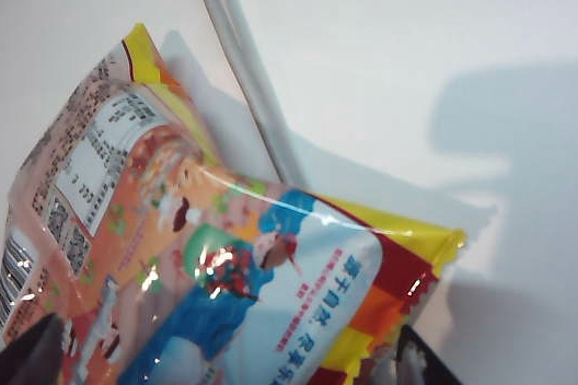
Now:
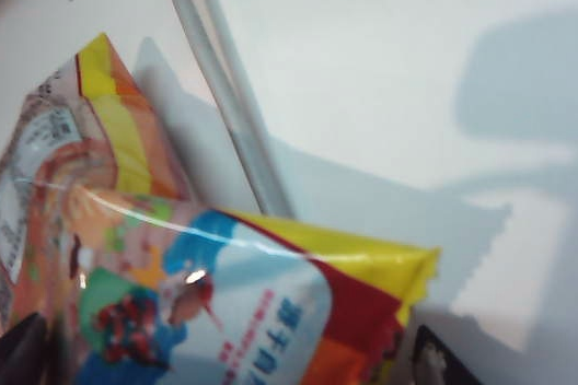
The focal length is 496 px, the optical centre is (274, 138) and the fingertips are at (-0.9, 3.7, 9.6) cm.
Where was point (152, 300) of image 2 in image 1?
[248, 251]
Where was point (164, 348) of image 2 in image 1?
[256, 285]
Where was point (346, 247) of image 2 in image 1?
[397, 224]
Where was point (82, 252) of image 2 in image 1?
[191, 211]
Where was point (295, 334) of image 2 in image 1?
[354, 281]
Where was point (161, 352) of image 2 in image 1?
[253, 288]
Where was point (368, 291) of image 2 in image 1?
[410, 255]
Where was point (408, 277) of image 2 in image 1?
[436, 248]
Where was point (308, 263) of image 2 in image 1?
[370, 233]
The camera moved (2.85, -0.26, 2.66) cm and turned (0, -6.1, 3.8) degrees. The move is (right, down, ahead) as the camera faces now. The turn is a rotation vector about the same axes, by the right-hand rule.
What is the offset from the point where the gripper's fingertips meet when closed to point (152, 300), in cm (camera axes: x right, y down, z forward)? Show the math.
Same point in image 1: (248, 251)
Lens distortion: small
Corrected for the turn = (248, 251) rotated by (0, 6.1, -3.8) degrees = (308, 251)
Disparity in x = 308 - 152 = 156 px
Pixels from centre = 308 - 274 = 34 px
Depth = (focal length × move right - pixels from centre × move ahead) / disparity = (496 × 2.85 - 34 × 2.66) / 156 = (1413.6 - 90.44) / 156 = 1323.16 / 156 = 8.5 cm
Right of the camera = (x - centre x) × depth / focal length = (152 - 274) × 8.5 / 496 = -2.1 cm
Down from the camera = (y - centre y) × depth / focal length = (300 - 138) × 8.5 / 496 = 2.8 cm
Offset = (right, down, depth) - fingertips = (-2.1, 2.8, 8.5) - (-0.9, 3.7, 9.6) = (-1.2, -0.9, -1.1) cm
Between the fingers? maybe
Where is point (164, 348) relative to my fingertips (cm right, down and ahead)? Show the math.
Same point in image 1: (256, 285)
Lens distortion: small
Corrected for the turn = (256, 285) rotated by (0, 6.1, -3.8) degrees = (319, 285)
Disparity in x = 319 - 164 = 155 px
Pixels from centre = 319 - 274 = 45 px
Depth = (focal length × move right - pixels from centre × move ahead) / disparity = (496 × 2.85 - 45 × 2.66) / 155 = (1413.6 - 119.7) / 155 = 1293.9 / 155 = 8.3 cm
Right of the camera = (x - centre x) × depth / focal length = (164 - 274) × 8.3 / 496 = -1.8 cm
Down from the camera = (y - centre y) × depth / focal length = (348 - 138) × 8.3 / 496 = 3.5 cm
Offset = (right, down, depth) - fingertips = (-1.8, 3.5, 8.3) - (-0.9, 3.7, 9.6) = (-0.9, -0.2, -1.3) cm
Between the fingers? yes
